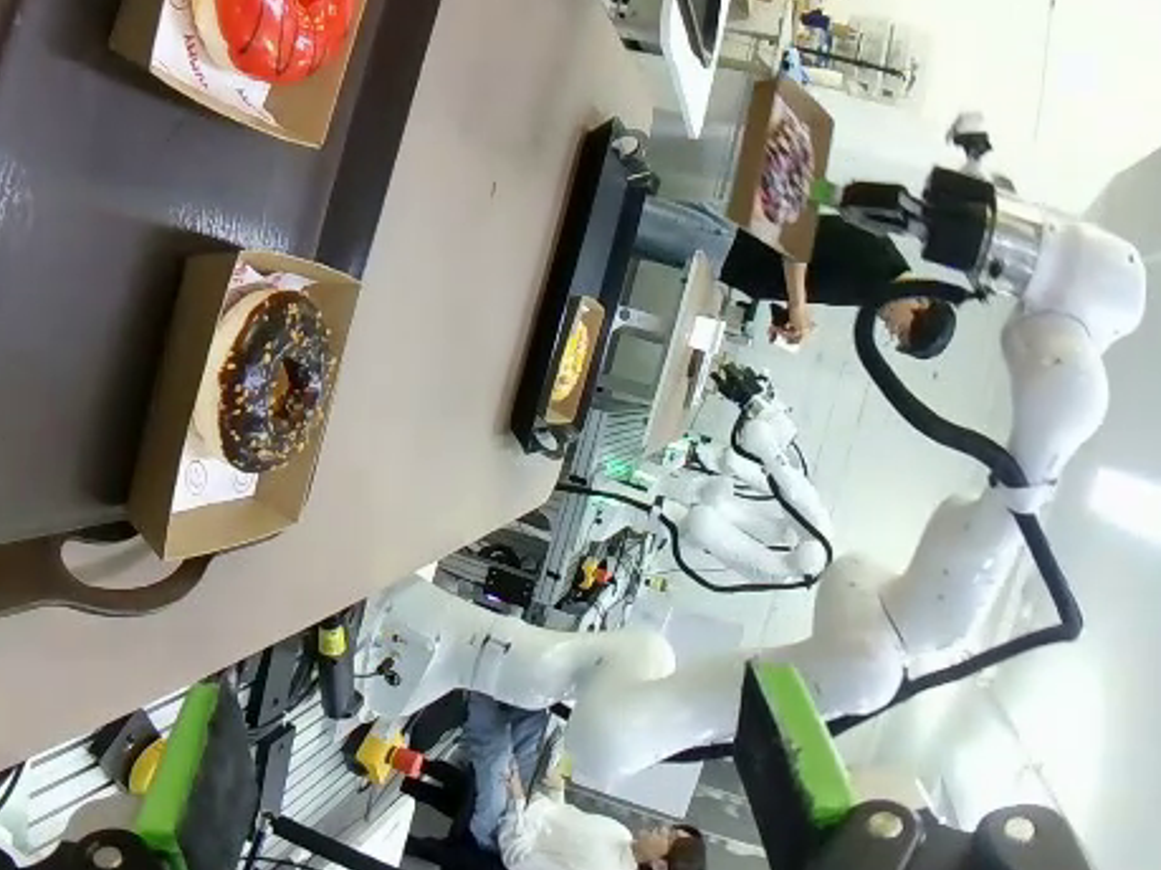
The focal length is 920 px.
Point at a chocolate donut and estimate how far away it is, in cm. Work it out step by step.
Location: (274, 373)
Opposite edges: (253, 470), (291, 292)
Span in pixels = √((291 − 253)² + (470 − 292)²) = 182 px
Actual span ≈ 9.0 cm
Depth = focal length × actual span / span in pixels = 920 × 9.0 / 182 = 45.5 cm
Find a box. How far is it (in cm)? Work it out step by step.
Location: (223, 524)
Opposite edges: (207, 552), (278, 255)
Span in pixels = √((278 − 207)² + (552 − 255)²) = 305 px
Actual span ≈ 15.0 cm
Depth = focal length × actual span / span in pixels = 920 × 15.0 / 305 = 45.2 cm
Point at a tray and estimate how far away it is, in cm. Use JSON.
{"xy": [104, 180], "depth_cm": 33.7}
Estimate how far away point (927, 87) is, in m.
4.143
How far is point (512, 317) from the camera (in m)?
0.897
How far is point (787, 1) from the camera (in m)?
3.908
